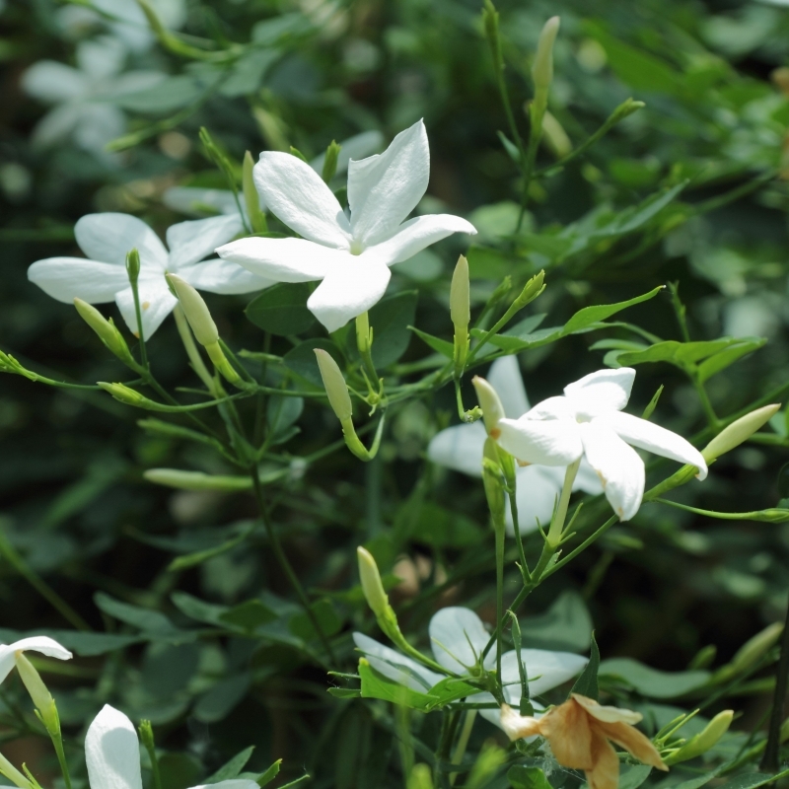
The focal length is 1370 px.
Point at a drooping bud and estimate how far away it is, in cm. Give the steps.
Location: (202, 325)
Opposite edges: (175, 274), (234, 383)
Apparent size = √((234 − 175)² + (383 − 274)²) = 124 px
Actual size ≈ 1.9 cm
Depth = focal length × actual size ÷ apparent size = 1370 × 1.9 ÷ 124 = 21.0 cm
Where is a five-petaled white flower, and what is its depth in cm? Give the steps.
Location: (343, 235)
Opposite edges: (249, 268), (426, 187)
Apparent size = √((426 − 249)² + (268 − 187)²) = 195 px
Actual size ≈ 2.9 cm
Depth = focal length × actual size ÷ apparent size = 1370 × 2.9 ÷ 195 = 20.4 cm
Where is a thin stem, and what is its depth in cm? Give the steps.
Location: (287, 565)
Opposite edges: (250, 470), (334, 664)
Apparent size = √((334 − 250)² + (664 − 470)²) = 211 px
Actual size ≈ 3.7 cm
Depth = focal length × actual size ÷ apparent size = 1370 × 3.7 ÷ 211 = 24.0 cm
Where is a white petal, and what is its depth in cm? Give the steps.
Location: (283, 258)
Opposite edges: (216, 251), (343, 263)
Apparent size = √((343 − 216)² + (263 − 251)²) = 128 px
Actual size ≈ 1.9 cm
Depth = focal length × actual size ÷ apparent size = 1370 × 1.9 ÷ 128 = 20.3 cm
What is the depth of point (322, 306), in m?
0.190
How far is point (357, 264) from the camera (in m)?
0.201
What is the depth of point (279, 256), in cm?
19.9
